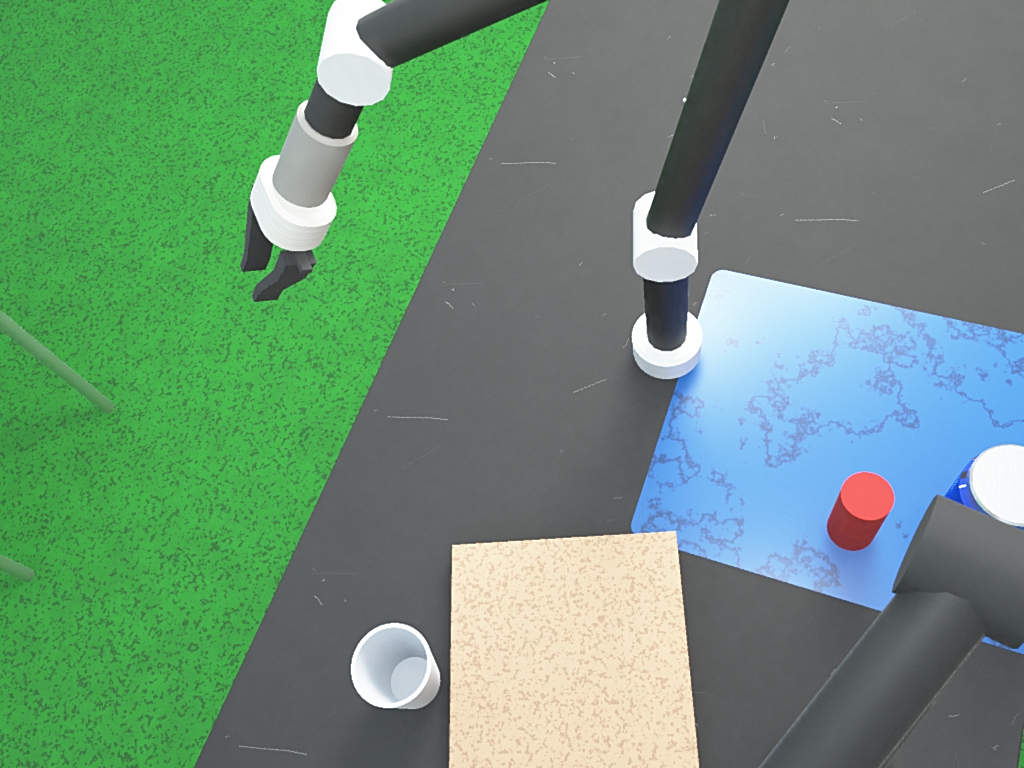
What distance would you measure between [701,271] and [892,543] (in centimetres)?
33.4

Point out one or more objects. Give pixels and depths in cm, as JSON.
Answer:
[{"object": "cup", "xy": [395, 668], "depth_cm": 86.1}]

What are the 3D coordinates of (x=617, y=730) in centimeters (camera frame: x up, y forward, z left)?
(-28.9, 79.3, -8.8)

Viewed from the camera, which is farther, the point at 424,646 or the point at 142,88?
the point at 142,88

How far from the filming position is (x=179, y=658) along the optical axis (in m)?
1.79

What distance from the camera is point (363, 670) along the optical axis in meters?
0.81

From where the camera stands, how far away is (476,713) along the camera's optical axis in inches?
32.16

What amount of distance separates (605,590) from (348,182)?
1.63m

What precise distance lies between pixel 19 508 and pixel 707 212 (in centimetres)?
163.2

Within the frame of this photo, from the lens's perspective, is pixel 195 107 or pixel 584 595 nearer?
pixel 584 595

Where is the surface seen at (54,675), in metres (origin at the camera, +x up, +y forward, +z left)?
(-0.556, 1.815, 0.872)

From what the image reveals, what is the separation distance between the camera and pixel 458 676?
0.83 metres

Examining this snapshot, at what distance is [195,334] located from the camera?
2.13 m

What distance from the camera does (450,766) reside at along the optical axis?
0.80 metres

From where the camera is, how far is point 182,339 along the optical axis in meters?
2.12

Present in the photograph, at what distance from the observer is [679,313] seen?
2.857ft

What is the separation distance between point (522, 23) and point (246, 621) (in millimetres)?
1580
